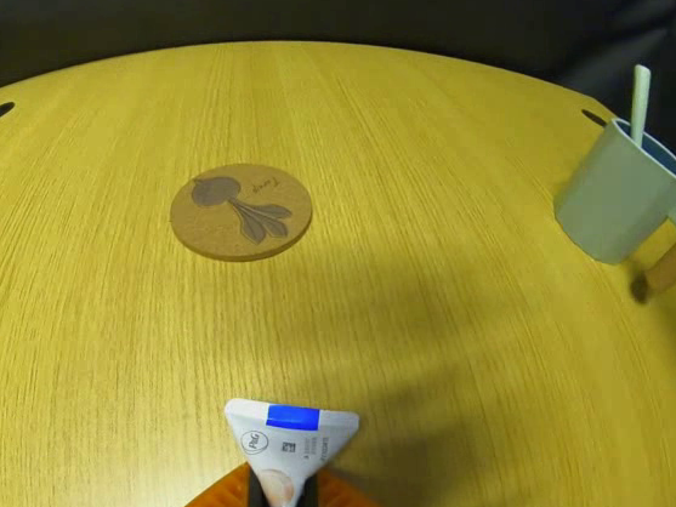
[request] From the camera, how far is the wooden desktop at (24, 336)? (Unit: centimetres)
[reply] 15.1 centimetres
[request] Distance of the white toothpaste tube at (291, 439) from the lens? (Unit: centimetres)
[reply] 11.5 centimetres
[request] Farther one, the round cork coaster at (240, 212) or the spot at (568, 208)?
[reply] The spot at (568, 208)
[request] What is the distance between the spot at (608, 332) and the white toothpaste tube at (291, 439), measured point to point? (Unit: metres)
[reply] 0.224 metres
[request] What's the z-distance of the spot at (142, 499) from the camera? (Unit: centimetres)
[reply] 11.3 centimetres
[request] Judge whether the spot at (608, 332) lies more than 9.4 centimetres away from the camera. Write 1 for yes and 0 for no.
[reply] 1
